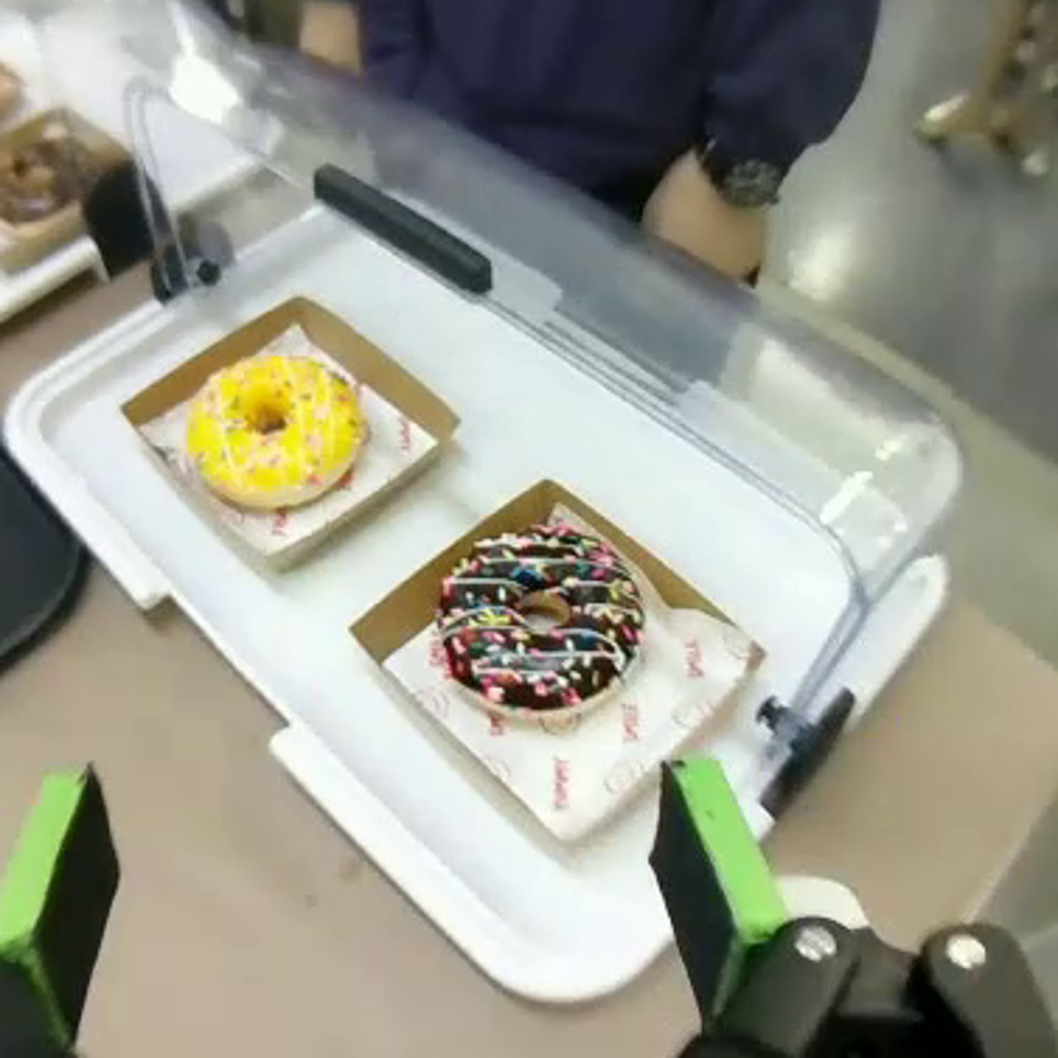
If the image were spun half a turn in its own plane, would the sprinkled chocolate donut at column 543, row 615 lie to the right or left of the yellow-iced donut at column 273, row 433? -> Left.
For a loop over y counting up from 0 in top-left-origin pixel coordinates, which is reached first, the sprinkled chocolate donut at column 543, row 615 or the yellow-iced donut at column 273, row 433? -> The yellow-iced donut.
If the sprinkled chocolate donut at column 543, row 615 were moved halfway toward the yellow-iced donut at column 273, row 433, would it then be right of the yellow-iced donut at column 273, row 433 in the camera's view? -> Yes.
